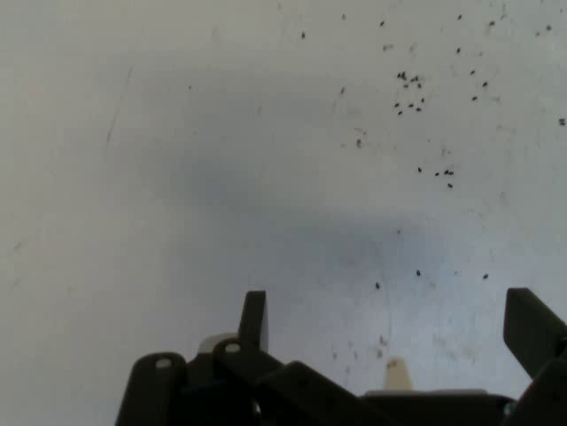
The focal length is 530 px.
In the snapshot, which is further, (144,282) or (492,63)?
(492,63)

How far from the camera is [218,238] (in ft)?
1.01

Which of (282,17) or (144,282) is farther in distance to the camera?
(282,17)

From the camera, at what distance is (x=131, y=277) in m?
0.30

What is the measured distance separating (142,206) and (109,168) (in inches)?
1.32

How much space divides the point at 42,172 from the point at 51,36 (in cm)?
9.9

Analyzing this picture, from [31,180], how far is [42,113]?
0.05 metres

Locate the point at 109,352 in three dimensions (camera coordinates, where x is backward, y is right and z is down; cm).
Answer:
(-29.0, -9.3, 7.5)

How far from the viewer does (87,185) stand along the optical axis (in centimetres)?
32.4

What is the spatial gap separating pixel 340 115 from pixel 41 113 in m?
0.19

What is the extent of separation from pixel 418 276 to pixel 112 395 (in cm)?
17.5

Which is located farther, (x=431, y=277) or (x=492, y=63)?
(x=492, y=63)

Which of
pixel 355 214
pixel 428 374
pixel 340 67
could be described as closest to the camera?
pixel 428 374

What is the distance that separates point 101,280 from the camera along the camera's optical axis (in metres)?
0.30

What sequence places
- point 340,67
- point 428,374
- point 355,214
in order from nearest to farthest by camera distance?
point 428,374 < point 355,214 < point 340,67

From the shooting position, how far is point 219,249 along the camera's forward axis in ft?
1.00

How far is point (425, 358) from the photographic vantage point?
280mm

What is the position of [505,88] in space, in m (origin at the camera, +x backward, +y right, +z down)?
(-0.330, 0.135, -0.076)

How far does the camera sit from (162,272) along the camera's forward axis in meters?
0.30

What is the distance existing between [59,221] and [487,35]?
28.7cm

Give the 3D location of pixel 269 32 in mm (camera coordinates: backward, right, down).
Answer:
(-354, -9, -118)

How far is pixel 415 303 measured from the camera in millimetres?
290

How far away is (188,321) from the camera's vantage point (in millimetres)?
293
